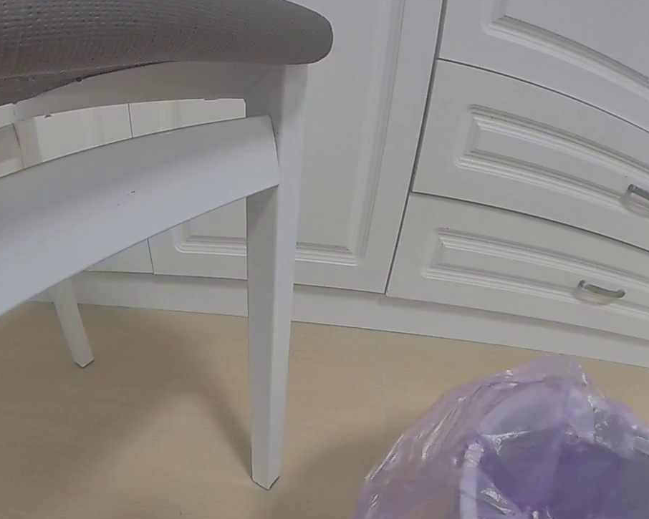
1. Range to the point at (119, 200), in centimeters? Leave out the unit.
12.7
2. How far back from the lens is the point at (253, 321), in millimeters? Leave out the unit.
265
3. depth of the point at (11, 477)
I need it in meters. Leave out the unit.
0.313
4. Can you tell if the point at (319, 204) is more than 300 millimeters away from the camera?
Yep.
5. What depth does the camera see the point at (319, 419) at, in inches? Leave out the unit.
18.8
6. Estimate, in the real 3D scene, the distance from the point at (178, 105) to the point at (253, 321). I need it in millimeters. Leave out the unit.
381
